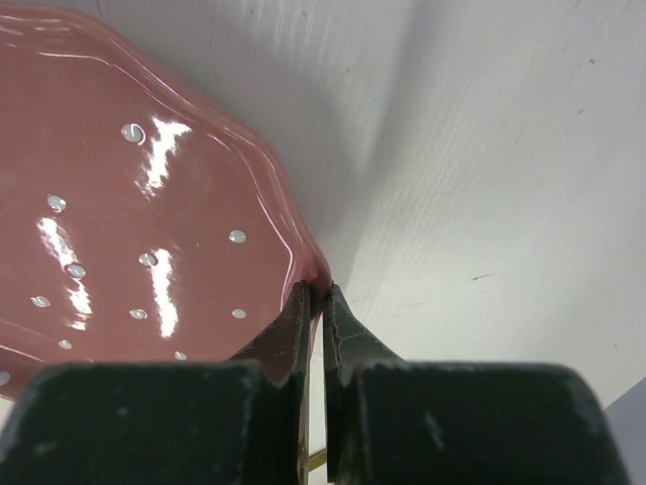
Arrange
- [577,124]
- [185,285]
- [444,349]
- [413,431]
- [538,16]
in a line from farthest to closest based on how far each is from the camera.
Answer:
[444,349] → [185,285] → [577,124] → [538,16] → [413,431]

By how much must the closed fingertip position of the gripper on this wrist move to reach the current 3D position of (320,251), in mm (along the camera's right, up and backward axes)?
(1, 14, -7)

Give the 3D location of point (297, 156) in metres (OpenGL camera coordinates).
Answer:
(-0.009, 0.032, -0.145)

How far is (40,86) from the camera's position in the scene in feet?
0.399

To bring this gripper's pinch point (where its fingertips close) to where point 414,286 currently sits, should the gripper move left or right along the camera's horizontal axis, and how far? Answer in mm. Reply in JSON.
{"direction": "right", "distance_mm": 46}

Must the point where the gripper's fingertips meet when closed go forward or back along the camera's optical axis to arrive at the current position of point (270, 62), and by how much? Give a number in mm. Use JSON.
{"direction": "back", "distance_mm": 24}

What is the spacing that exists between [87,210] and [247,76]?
80 mm

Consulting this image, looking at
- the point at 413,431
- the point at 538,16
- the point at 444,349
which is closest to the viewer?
the point at 413,431

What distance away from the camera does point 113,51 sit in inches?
4.54

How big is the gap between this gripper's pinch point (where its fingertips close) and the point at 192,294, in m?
0.058

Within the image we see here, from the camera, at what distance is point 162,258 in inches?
6.25

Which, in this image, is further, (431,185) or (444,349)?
(444,349)

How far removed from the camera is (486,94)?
0.439 ft

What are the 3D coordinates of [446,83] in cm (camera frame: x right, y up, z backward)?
(4.1, 5.4, -13.1)

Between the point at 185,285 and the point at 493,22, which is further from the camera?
the point at 185,285

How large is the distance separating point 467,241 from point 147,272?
13.8cm

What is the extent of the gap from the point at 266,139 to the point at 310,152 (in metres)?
0.016

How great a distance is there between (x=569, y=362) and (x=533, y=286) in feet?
0.265

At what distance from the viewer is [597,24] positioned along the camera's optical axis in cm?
12.2

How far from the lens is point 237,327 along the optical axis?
17.8cm

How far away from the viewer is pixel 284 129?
0.457 ft

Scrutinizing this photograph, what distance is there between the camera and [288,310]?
0.366 feet

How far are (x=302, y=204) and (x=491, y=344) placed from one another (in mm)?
141

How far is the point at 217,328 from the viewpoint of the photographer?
0.180 metres

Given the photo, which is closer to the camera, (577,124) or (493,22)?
(493,22)

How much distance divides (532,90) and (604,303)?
133 millimetres

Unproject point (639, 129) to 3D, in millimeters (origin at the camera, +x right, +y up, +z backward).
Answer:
(117, 42, -144)
